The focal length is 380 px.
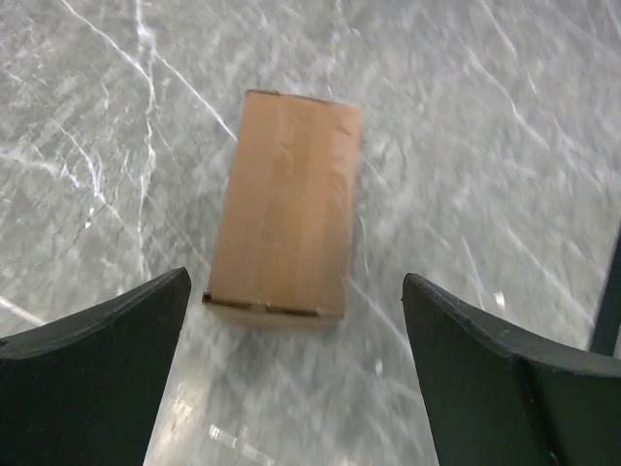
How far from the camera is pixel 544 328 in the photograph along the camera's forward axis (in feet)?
0.919

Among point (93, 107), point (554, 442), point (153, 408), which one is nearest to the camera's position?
point (554, 442)

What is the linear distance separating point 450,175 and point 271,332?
19.1 centimetres

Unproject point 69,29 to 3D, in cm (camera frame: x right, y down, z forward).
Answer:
(-20.2, -17.3, 31.6)

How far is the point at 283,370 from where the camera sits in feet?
0.826

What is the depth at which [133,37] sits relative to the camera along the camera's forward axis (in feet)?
1.050

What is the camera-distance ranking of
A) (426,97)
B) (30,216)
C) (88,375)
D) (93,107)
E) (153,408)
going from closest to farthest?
(88,375) < (153,408) < (30,216) < (93,107) < (426,97)

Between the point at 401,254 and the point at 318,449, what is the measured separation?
144 millimetres

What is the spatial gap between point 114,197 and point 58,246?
4.9cm

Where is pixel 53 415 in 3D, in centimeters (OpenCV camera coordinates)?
(-5.0, 3.5, 7.3)

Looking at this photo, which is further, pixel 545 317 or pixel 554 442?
pixel 545 317

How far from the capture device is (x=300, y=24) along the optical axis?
344mm

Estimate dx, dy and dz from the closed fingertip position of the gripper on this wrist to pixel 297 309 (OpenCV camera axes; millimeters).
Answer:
(1, 14, 15)

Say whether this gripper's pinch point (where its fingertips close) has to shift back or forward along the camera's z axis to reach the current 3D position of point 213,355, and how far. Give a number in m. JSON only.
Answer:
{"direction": "forward", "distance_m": 0.101}

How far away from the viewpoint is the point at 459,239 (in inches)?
11.60

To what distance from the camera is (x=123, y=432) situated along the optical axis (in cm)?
10.0

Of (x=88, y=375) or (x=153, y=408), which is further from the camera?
(x=153, y=408)

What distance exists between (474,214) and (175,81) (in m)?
0.267

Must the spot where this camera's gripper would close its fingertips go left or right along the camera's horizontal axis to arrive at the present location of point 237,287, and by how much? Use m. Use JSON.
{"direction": "left", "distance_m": 0.025}

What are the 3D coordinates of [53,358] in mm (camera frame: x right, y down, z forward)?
(-49, 24, 73)

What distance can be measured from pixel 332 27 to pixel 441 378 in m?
0.333

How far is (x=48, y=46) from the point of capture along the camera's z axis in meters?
0.309

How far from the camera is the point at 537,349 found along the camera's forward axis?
78 mm

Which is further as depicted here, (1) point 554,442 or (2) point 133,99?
(2) point 133,99

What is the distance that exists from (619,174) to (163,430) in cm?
41.5

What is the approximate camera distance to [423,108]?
329 mm

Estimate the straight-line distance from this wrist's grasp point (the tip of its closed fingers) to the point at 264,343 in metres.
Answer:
0.122
